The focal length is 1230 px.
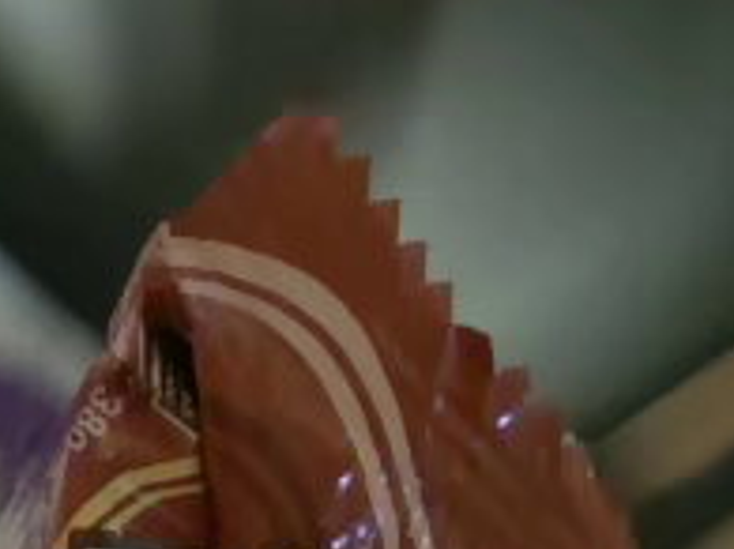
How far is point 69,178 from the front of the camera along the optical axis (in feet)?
0.49

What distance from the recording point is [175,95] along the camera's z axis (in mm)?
148

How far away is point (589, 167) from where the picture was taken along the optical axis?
163 mm

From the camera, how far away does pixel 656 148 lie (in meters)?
0.16

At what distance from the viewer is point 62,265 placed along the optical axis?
15.3 cm

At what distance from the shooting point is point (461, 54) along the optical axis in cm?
15.4
